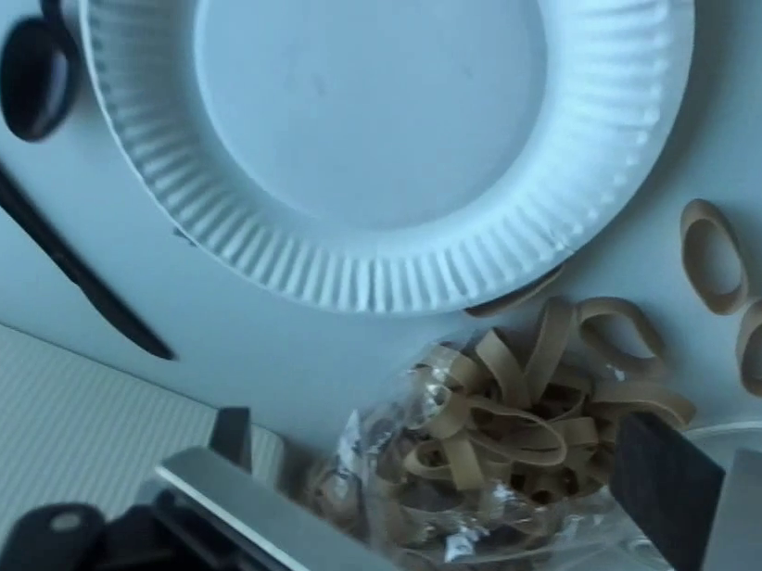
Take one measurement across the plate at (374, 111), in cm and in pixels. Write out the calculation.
True size ≈ 21.6 cm
Edge pixels: (125, 158), (657, 158)
Apparent size = 657 − 125 = 532 px
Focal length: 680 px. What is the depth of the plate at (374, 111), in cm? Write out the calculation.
Depth = focal length × true size ÷ apparent size = 680 × 21.6 ÷ 532 = 27.6 cm
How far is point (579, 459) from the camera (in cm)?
34.6
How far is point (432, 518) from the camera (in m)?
0.374
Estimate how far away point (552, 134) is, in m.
0.265
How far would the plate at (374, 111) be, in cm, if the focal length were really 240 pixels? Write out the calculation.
Depth = focal length × true size ÷ apparent size = 240 × 21.6 ÷ 532 = 9.7 cm
